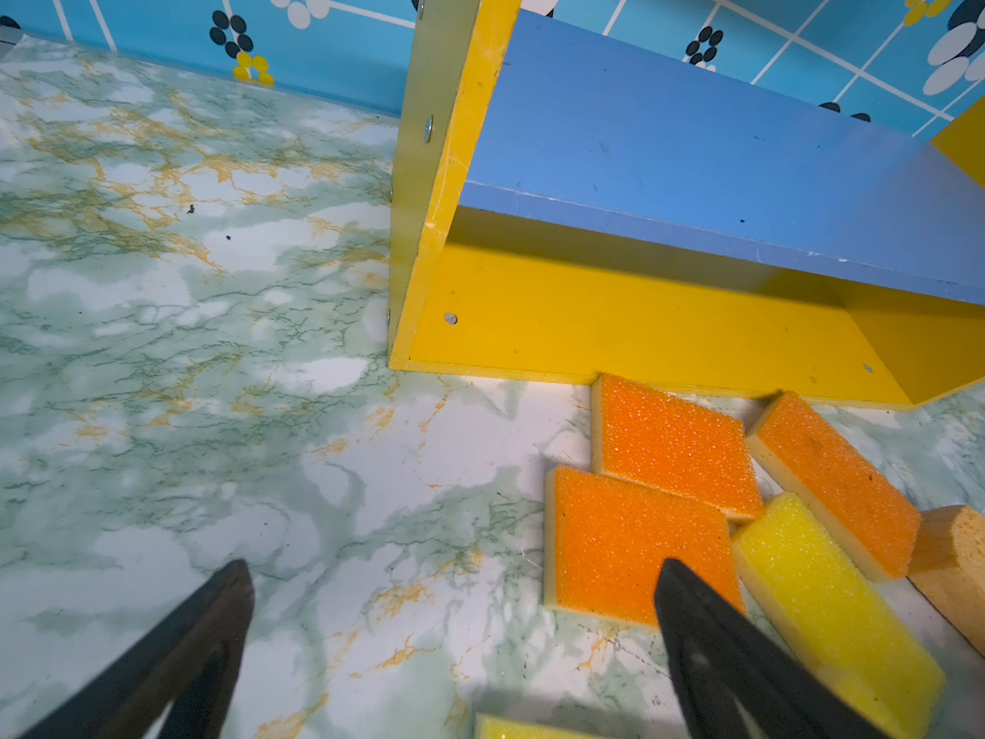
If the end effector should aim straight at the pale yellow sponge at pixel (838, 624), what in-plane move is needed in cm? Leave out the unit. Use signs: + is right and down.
23.5, 16.4
